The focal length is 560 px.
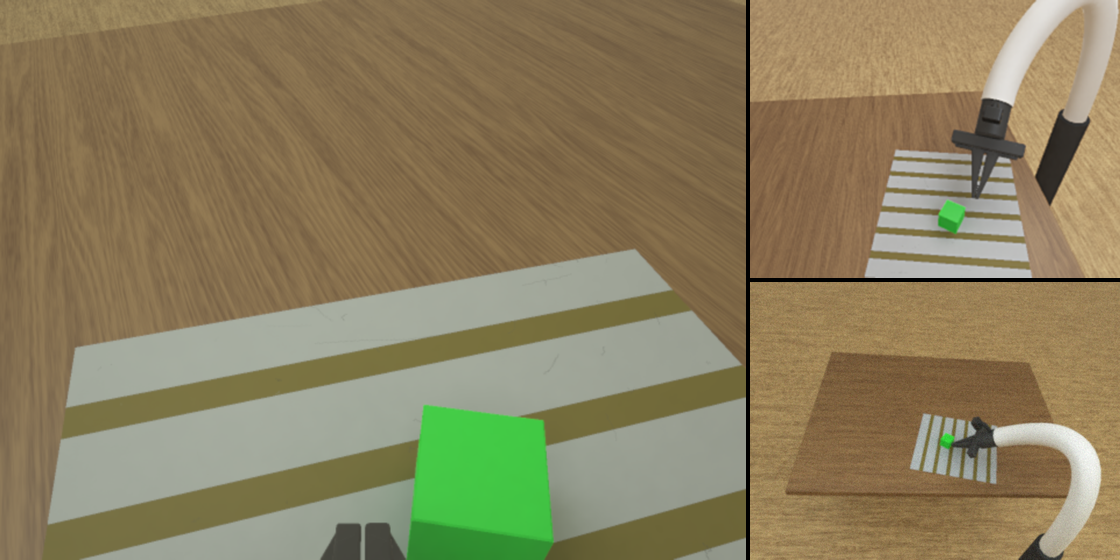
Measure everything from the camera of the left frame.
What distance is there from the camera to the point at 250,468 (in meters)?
0.218

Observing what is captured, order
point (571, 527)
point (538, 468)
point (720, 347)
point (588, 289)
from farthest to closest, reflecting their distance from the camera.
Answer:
1. point (588, 289)
2. point (720, 347)
3. point (571, 527)
4. point (538, 468)

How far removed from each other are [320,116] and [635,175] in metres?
0.227

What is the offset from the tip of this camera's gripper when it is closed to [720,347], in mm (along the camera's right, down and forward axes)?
(165, -37, 122)

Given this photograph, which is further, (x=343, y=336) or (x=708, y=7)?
(x=708, y=7)

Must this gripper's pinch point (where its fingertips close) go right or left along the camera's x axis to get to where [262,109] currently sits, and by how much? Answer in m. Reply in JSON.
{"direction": "left", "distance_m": 0.083}

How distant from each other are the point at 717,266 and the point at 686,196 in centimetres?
6.7

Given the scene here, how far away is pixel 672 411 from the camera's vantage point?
0.239 metres

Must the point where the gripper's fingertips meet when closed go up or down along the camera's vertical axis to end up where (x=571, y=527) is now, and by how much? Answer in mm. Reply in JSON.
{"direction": "down", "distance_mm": 20}

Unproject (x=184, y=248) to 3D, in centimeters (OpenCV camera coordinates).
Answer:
(-10.5, -1.8, 31.5)

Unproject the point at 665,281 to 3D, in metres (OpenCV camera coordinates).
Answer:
(0.155, 0.000, 0.300)

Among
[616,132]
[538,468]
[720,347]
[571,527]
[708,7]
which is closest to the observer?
[538,468]

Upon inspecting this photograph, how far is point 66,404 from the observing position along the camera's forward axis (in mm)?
239

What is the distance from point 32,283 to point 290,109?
0.227 m

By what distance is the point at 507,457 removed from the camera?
178 millimetres

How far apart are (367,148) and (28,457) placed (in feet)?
0.889

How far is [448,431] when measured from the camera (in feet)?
0.606

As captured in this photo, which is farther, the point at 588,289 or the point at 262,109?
the point at 262,109

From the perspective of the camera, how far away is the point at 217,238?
0.321 meters

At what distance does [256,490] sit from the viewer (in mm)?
211

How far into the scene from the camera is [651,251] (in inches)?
12.48

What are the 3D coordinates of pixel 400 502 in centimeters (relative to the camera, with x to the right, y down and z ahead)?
(1.0, 8.2, 20.8)

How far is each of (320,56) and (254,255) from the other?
0.277 meters

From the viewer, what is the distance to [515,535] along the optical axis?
161mm

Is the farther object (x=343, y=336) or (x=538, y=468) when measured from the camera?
(x=343, y=336)

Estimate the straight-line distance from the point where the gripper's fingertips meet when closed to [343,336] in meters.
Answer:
0.132

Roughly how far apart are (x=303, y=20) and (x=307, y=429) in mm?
481
